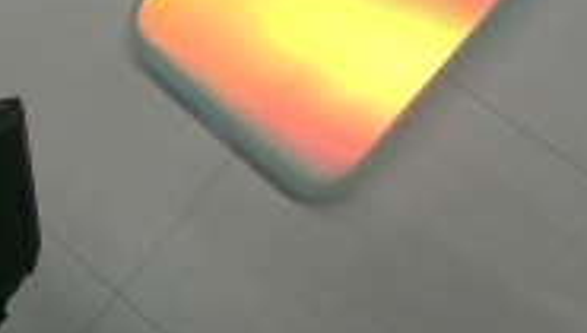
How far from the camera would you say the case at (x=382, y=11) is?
0.181 m
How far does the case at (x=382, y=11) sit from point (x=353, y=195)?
0.050 m
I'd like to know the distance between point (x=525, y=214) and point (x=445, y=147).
0.025 m
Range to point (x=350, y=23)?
0.181 m
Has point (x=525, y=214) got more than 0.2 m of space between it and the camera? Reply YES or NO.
NO
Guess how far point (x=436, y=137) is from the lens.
0.173 m
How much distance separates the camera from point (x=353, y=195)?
0.172 m
